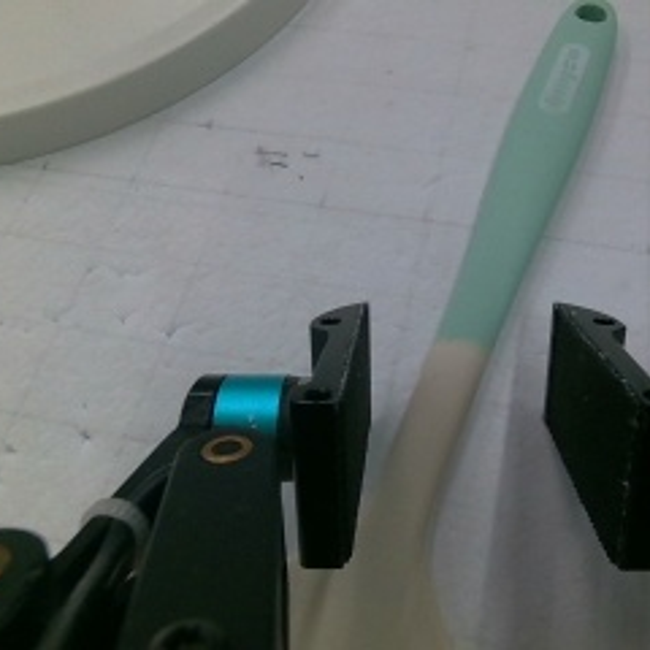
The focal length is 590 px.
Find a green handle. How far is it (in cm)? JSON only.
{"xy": [548, 125], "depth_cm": 13.4}
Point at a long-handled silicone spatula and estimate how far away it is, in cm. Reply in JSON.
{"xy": [366, 605], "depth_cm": 9.6}
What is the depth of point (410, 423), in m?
0.11
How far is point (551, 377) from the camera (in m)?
0.10
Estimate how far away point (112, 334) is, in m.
0.12
